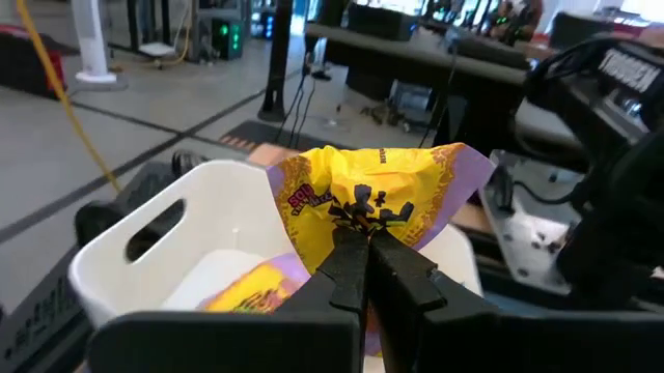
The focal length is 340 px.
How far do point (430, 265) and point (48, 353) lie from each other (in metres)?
0.20

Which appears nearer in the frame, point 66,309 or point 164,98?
point 66,309

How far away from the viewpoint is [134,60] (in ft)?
11.42

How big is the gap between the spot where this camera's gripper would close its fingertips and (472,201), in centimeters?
35.5

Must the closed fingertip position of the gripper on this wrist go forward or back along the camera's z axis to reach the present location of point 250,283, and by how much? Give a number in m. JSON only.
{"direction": "forward", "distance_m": 0.092}

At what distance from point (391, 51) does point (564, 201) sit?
0.41 m

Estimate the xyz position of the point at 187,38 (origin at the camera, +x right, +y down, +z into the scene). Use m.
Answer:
(-1.687, -1.731, 3.817)

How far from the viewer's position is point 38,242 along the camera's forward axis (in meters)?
1.28

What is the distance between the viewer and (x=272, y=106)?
2.86 metres

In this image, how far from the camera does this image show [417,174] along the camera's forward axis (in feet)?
0.33

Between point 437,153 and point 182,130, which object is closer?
point 437,153

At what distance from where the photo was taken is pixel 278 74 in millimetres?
2759

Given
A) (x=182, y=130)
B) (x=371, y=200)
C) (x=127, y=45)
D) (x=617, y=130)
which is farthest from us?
(x=127, y=45)

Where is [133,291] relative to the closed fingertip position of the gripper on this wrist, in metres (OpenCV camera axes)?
(-0.117, 0.035, 0.067)

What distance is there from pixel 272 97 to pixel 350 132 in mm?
715

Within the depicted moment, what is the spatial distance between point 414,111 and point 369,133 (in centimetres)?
89.5

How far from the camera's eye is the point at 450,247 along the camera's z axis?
216 millimetres

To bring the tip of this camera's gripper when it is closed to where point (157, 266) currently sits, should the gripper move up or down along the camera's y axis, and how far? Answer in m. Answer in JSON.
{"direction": "down", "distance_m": 0.027}

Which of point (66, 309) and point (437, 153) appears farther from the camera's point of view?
point (66, 309)

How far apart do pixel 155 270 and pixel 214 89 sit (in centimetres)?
330.7

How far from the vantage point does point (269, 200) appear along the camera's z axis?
9.59 inches

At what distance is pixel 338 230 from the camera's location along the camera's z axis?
0.10m

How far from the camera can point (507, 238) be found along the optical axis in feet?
1.12

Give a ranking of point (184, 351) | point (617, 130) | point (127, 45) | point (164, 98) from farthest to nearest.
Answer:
1. point (127, 45)
2. point (164, 98)
3. point (617, 130)
4. point (184, 351)

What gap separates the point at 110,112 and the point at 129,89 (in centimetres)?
54.8

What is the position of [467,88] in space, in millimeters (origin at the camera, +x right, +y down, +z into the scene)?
(235, -180, 594)

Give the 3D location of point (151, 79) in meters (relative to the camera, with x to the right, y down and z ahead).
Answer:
(-1.699, -1.030, 3.101)
